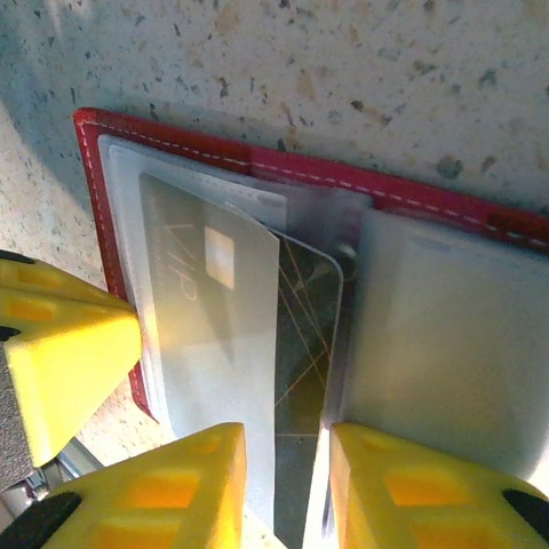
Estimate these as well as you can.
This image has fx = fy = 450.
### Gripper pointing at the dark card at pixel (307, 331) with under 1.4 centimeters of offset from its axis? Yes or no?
no

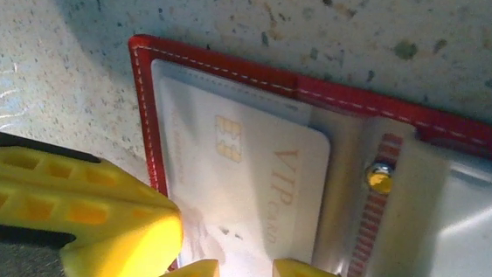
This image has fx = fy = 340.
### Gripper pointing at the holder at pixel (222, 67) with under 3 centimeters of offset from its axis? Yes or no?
no

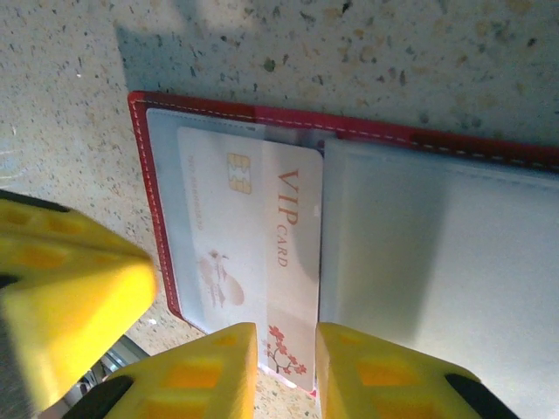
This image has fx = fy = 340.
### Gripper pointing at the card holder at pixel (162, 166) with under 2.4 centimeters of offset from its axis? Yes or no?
no

